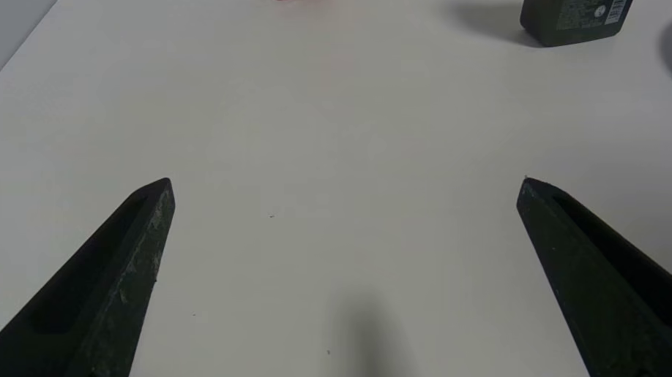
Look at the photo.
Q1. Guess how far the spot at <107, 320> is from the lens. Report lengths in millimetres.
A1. About 78 mm

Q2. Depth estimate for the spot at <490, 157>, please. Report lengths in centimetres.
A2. About 25.2 cm

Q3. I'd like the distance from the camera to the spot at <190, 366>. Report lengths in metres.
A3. About 0.174 m

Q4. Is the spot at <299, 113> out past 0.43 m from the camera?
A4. No

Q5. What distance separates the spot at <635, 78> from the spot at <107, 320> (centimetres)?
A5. About 32.3 cm

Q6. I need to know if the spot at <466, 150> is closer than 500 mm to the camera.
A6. Yes

